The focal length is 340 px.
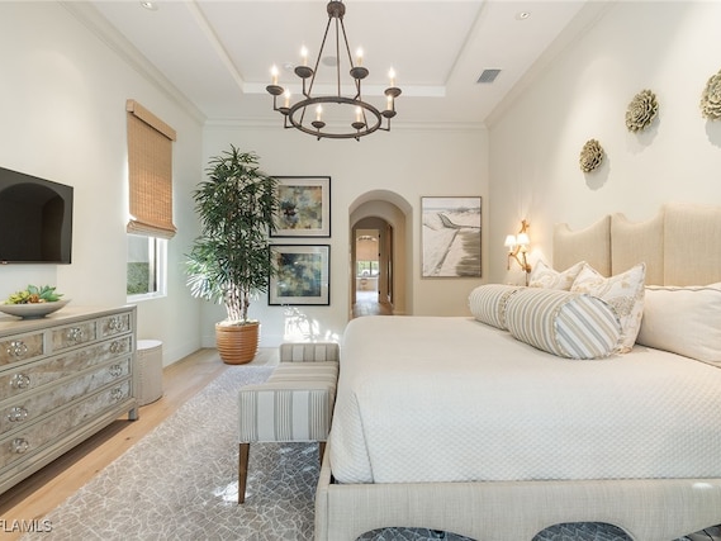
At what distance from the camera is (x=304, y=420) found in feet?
5.56

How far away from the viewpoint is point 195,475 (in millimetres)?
1893

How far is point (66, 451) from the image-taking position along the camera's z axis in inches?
80.2

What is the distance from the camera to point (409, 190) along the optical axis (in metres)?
4.92

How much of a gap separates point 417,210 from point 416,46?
209 centimetres

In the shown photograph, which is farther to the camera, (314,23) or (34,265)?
(314,23)

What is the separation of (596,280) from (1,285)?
352 cm

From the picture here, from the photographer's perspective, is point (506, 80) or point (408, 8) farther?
point (506, 80)

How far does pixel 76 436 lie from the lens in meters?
2.04

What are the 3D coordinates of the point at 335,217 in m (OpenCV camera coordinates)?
(-0.35, -0.76, 4.90)

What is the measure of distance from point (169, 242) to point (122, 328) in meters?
1.85

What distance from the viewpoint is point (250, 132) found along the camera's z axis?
4842 mm

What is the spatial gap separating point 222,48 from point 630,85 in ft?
11.4

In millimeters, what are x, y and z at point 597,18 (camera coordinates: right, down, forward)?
(1835, -1947, 2592)

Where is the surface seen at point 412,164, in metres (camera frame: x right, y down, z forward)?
(0.76, -1.53, 4.91)

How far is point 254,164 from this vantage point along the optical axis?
15.9 ft

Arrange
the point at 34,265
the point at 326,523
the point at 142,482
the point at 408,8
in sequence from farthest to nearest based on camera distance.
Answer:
the point at 408,8 > the point at 34,265 > the point at 142,482 > the point at 326,523

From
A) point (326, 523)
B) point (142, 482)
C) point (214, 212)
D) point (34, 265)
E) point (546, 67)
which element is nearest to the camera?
point (326, 523)

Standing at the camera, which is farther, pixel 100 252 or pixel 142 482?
pixel 100 252

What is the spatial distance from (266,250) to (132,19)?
2.41 meters

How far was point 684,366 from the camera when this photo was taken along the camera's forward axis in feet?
4.43

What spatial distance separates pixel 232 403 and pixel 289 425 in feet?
4.60

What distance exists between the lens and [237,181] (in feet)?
13.4
